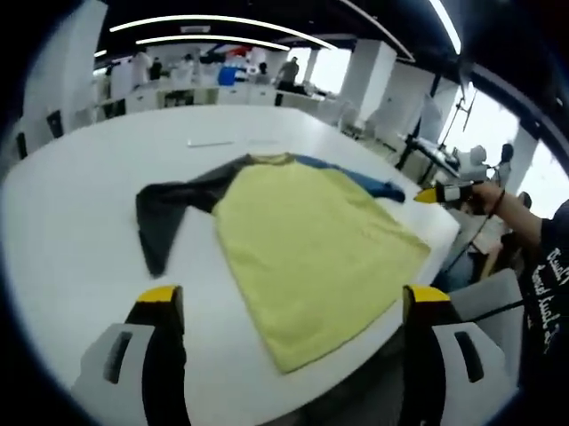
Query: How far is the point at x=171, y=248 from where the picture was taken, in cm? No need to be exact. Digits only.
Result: 22
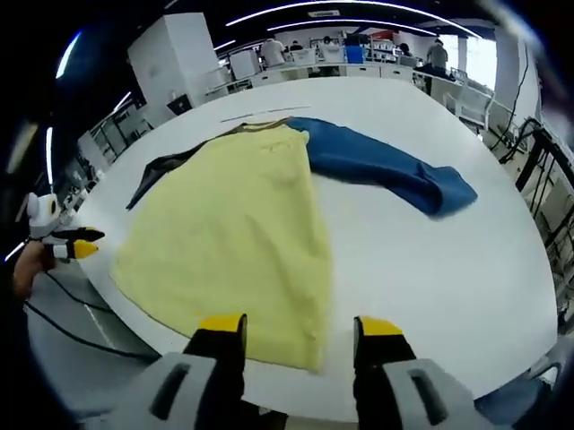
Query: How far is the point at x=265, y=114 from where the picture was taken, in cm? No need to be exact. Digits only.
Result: 45
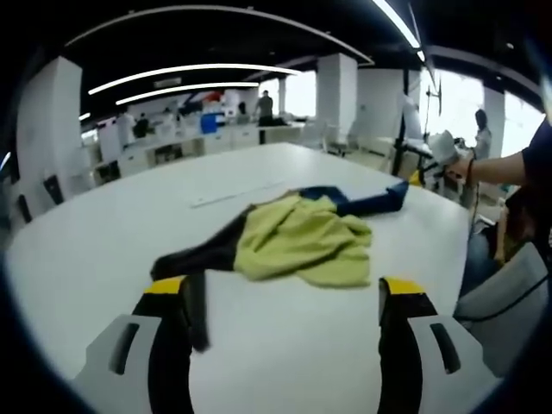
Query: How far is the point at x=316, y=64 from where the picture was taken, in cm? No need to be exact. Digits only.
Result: 411
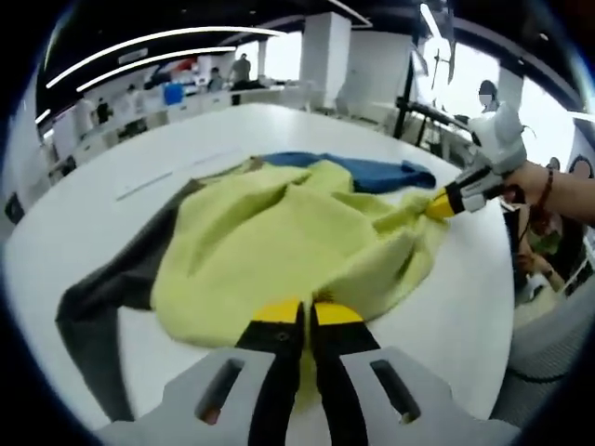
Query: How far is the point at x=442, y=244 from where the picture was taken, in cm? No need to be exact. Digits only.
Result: 21
